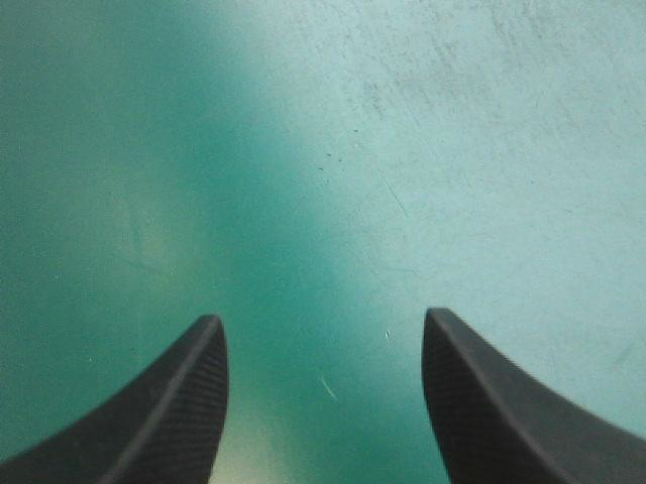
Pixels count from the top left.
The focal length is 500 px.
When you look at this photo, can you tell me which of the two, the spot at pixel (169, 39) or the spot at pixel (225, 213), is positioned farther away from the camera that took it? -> The spot at pixel (169, 39)
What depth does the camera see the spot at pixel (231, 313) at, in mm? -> Approximately 374 mm
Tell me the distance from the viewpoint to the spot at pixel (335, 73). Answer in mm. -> Approximately 426 mm
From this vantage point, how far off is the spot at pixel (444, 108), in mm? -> Approximately 392 mm
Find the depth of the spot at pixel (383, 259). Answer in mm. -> Approximately 362 mm
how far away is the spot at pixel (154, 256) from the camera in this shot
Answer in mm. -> Approximately 405 mm
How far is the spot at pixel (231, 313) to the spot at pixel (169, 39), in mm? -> Approximately 278 mm
